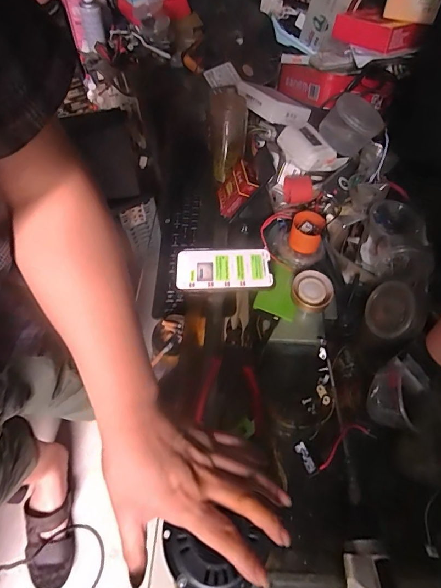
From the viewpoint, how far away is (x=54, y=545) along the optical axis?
3.903 ft

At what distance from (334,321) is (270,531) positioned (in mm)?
372

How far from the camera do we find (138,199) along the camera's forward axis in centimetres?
119.0

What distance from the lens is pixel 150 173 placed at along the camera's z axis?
4.069 feet

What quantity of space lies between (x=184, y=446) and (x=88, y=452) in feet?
3.26

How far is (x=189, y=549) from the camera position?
0.40 meters

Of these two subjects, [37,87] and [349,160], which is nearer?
[37,87]

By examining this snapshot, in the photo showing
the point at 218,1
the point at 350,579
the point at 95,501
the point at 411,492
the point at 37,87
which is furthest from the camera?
the point at 95,501

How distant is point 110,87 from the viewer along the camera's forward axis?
0.98 meters

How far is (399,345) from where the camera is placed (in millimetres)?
527

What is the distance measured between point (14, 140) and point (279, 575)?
50.1cm

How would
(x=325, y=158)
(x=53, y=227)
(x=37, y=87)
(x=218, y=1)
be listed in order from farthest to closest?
(x=218, y=1)
(x=325, y=158)
(x=53, y=227)
(x=37, y=87)

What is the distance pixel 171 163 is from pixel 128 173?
13.7 centimetres

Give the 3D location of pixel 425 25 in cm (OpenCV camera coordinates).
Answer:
(34.7, -45.3, 52.9)

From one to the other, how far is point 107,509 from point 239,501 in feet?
3.35

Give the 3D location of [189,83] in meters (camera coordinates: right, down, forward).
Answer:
(-0.076, -0.521, 0.832)

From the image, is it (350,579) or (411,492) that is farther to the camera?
(411,492)

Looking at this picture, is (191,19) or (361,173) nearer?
(361,173)

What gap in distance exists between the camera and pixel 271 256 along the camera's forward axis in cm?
62.5

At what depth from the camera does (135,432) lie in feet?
1.21

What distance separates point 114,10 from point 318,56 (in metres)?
0.64

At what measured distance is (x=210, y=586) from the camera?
39.0 cm

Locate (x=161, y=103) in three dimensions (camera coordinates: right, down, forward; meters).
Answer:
(-0.167, -0.549, 0.980)
